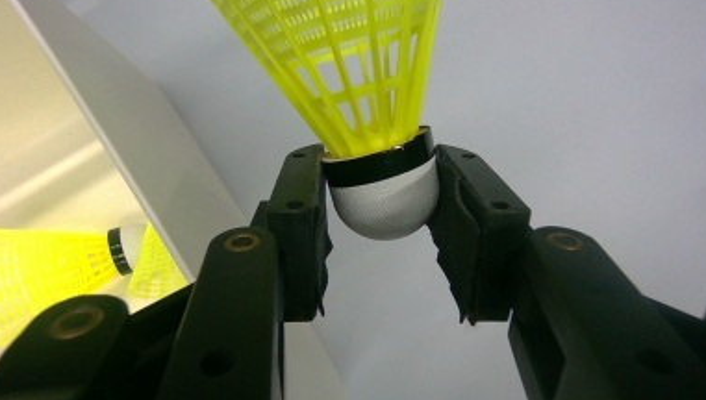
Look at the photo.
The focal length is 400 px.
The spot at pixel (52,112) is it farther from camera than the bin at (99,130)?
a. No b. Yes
b
